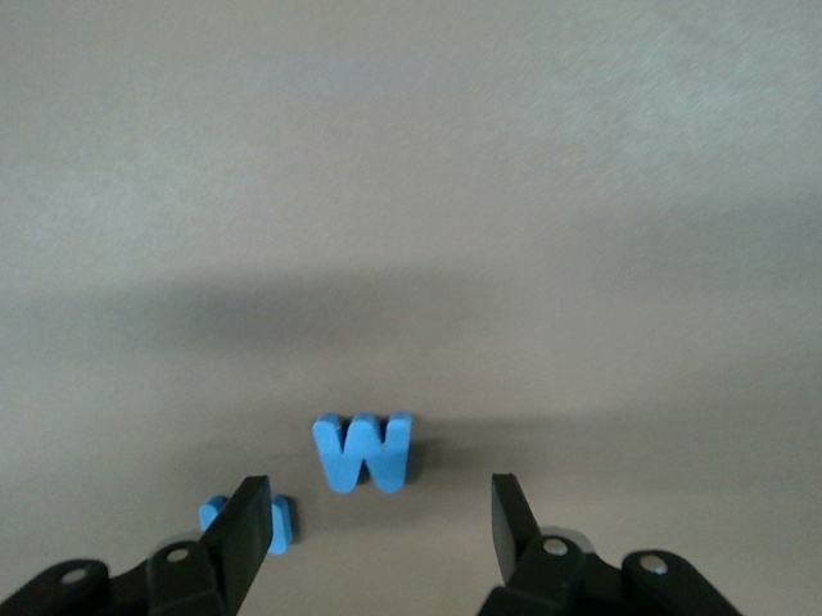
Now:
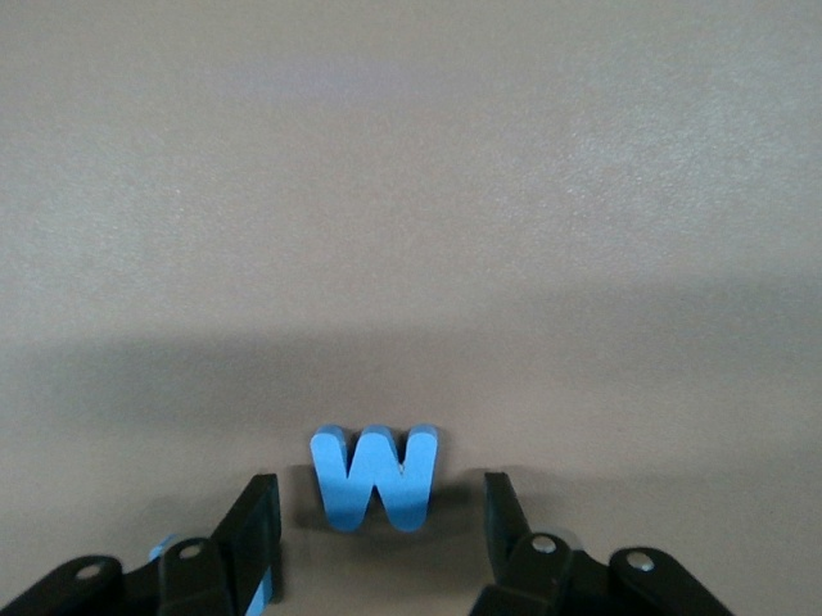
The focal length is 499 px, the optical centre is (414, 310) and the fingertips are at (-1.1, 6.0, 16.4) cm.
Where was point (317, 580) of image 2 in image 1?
[326, 526]
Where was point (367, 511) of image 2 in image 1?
[359, 481]
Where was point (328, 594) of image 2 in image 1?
[334, 536]
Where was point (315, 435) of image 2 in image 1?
[314, 422]
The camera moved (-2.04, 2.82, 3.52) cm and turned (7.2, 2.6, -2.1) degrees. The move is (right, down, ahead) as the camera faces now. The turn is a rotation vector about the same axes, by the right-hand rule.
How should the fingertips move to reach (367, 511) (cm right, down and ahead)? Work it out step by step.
In image 1: (359, 481)
Lens distortion: small
With the camera's turn undone = (359, 481) rotated by (-7.2, -2.6, 2.1) degrees = (325, 553)
Disparity in x = 325 - 367 = -42 px
Pixels from centre = 325 - 414 = -89 px
Depth = (focal length × move right - pixels from centre × move ahead) / disparity = (499 × (-2.04) - (-89) × 3.52) / (-42) = (-1017.96 - (-313.28)) / (-42) = -704.68 / (-42) = 16.8 cm
Right of the camera = (x - centre x) × depth / focal length = (367 - 414) × 16.8 / 499 = -1.6 cm
Down from the camera = (y - centre y) × depth / focal length = (511 - 310) × 16.8 / 499 = 6.8 cm
Offset = (right, down, depth) - fingertips = (-1.6, 6.8, 16.8) - (-1.1, 6.0, 16.4) = (-0.5, 0.8, 0.4) cm
Between the fingers? yes
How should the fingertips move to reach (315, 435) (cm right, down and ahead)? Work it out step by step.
In image 1: (314, 422)
Lens distortion: small
With the camera's turn undone = (314, 422) rotated by (-7.2, -2.6, 2.1) degrees = (281, 487)
Disparity in y = 487 - 435 = 52 px
Pixels from centre = 487 - 310 = 177 px
Depth = (focal length × move down - pixels from centre × move ahead) / disparity = (499 × 2.82 - 177 × 3.52) / 52 = (1407.18 - 623.04) / 52 = 784.14 / 52 = 15.1 cm
Right of the camera = (x - centre x) × depth / focal length = (315 - 414) × 15.1 / 499 = -3.0 cm
Down from the camera = (y - centre y) × depth / focal length = (435 - 310) × 15.1 / 499 = 3.8 cm
Offset = (right, down, depth) - fingertips = (-3.0, 3.8, 15.1) - (-1.1, 6.0, 16.4) = (-1.9, -2.2, -1.3) cm
Between the fingers? no
